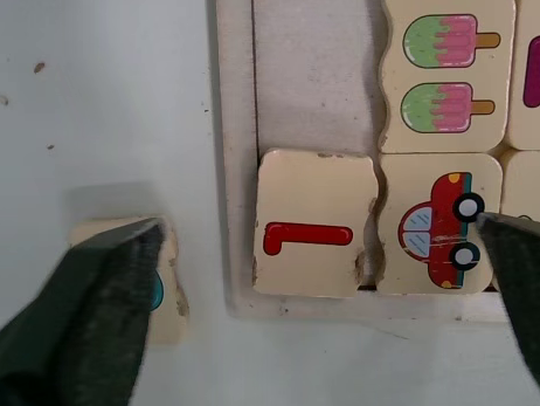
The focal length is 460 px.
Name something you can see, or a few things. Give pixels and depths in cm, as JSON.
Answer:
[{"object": "green digit", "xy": [172, 283], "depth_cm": 12.0}]

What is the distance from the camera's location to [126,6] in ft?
0.347

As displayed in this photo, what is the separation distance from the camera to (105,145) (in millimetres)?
116

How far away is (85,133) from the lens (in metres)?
0.115

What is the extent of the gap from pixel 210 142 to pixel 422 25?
0.055 meters

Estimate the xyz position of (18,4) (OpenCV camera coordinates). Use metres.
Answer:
(-0.060, -0.047, 0.108)

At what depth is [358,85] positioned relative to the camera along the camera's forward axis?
0.103 metres

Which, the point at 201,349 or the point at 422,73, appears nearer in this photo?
the point at 422,73

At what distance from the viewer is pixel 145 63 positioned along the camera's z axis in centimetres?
10.9

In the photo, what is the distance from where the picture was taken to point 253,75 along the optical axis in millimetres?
105

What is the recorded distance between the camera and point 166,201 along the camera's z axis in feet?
0.385

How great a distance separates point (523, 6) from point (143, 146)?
0.300ft

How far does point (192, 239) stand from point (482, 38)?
0.082m

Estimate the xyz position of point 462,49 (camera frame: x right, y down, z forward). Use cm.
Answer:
(4.1, -3.3, 9.6)

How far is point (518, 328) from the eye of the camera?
0.282 ft

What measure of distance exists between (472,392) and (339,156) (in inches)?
2.98

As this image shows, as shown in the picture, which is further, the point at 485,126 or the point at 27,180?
the point at 27,180
